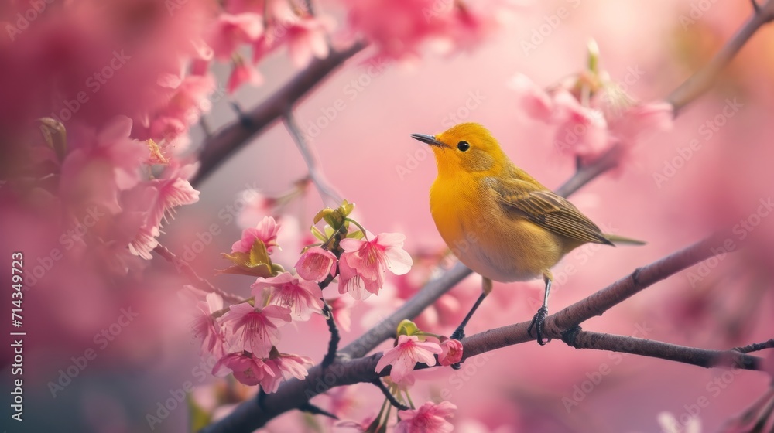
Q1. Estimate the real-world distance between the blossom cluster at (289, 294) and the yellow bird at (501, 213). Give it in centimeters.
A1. 14.3 centimeters

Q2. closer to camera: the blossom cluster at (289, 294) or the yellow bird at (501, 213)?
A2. the blossom cluster

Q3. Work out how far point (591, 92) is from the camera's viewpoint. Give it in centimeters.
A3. 48.5 centimeters

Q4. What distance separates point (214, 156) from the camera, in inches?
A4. 18.7 inches

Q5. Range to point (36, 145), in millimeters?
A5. 362 millimeters

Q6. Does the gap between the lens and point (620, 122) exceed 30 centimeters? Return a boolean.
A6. true

